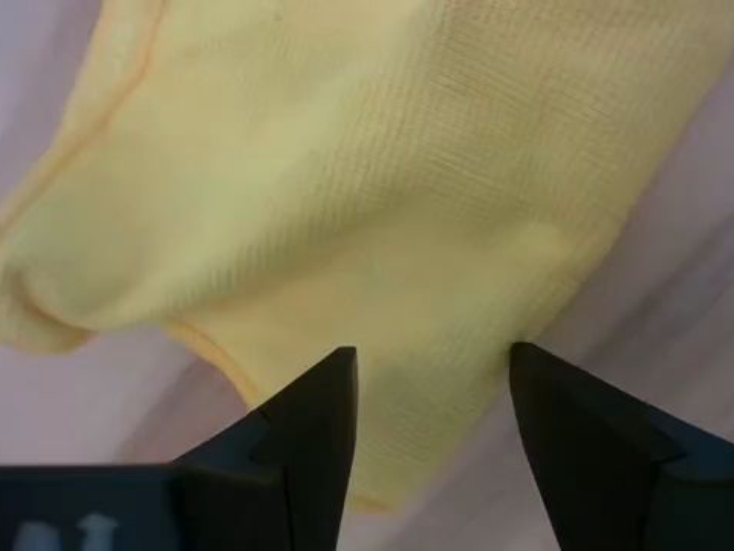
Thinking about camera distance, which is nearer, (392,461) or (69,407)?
(392,461)

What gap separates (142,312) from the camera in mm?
126

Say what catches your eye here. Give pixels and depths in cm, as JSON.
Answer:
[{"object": "bright yellow microfiber towel", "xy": [396, 182], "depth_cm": 10.6}]

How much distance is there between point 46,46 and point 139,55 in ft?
0.155

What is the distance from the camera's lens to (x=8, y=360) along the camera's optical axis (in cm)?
17.6

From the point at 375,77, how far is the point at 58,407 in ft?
0.503

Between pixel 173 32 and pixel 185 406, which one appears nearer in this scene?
pixel 173 32

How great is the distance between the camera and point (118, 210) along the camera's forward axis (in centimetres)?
13.2

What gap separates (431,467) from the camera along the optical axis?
0.405 ft

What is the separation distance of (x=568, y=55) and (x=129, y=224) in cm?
11.2

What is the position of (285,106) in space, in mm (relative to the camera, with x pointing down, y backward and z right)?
(-40, -118, -19)

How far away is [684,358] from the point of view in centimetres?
10.9

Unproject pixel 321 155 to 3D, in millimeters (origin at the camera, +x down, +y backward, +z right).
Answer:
(-25, -106, -9)

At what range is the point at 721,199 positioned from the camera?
10.3cm

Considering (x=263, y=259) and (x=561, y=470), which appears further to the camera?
(x=263, y=259)

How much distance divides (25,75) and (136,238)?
79 mm

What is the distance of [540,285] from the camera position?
10.8 cm

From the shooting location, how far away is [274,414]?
7.2 cm
